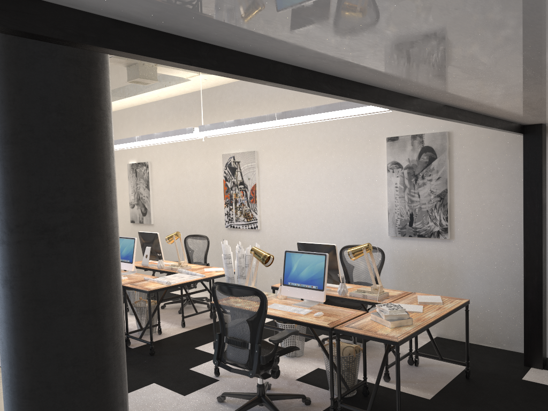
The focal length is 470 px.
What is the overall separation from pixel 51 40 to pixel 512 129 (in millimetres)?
3924

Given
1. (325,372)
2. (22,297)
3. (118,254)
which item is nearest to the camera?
(22,297)

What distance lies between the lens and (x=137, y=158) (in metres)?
9.28

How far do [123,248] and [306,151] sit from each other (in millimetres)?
2749

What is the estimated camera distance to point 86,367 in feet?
6.61

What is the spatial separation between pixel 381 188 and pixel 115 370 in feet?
14.1

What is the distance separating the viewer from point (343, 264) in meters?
5.60

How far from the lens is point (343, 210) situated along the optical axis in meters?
6.19

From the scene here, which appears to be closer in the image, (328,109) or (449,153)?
(328,109)

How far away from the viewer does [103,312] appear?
2.07 meters

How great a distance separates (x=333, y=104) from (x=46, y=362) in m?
3.13

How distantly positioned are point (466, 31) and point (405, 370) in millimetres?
3719

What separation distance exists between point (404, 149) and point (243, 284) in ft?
8.06

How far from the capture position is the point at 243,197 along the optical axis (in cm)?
734

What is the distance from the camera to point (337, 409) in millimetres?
3796

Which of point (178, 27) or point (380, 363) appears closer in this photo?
point (178, 27)

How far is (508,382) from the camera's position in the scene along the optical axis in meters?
4.18

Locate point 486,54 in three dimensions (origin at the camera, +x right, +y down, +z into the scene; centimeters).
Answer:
(80, -60, 179)

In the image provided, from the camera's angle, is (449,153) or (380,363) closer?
(380,363)

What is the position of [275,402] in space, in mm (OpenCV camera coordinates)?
(16, 1582, 3966)

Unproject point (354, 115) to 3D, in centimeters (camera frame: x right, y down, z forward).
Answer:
(70, -85, 418)

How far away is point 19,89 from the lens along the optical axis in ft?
6.17

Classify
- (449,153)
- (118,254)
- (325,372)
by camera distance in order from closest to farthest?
(118,254)
(325,372)
(449,153)
